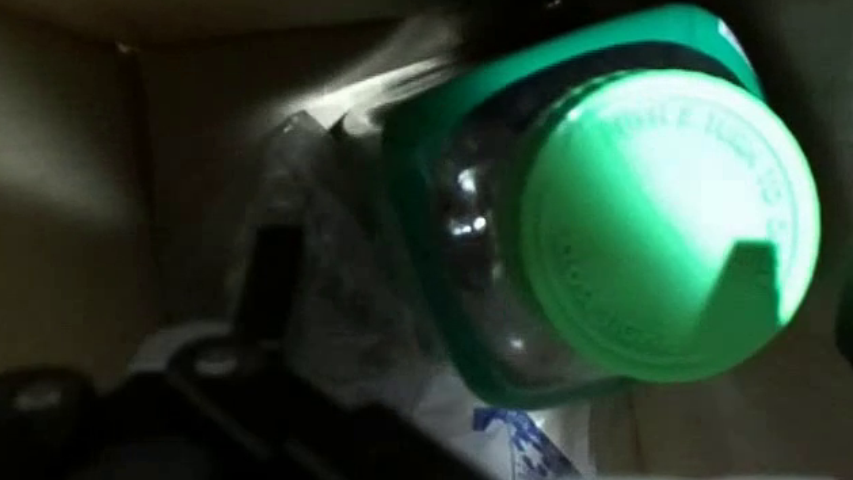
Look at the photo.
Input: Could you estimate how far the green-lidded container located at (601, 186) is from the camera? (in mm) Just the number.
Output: 180
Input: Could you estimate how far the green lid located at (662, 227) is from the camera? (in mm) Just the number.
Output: 179
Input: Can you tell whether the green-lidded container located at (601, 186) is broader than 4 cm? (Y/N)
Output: Y.
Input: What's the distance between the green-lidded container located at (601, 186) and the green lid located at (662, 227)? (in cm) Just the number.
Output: 1.3
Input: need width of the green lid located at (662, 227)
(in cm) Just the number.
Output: 5.8
